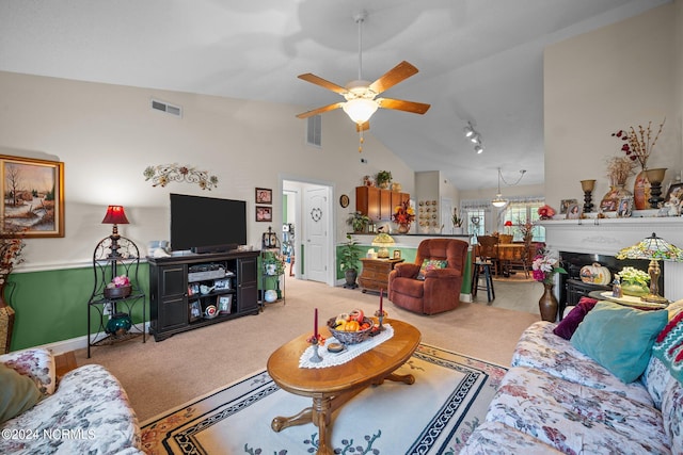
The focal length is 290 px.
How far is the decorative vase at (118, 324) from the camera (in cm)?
308.4
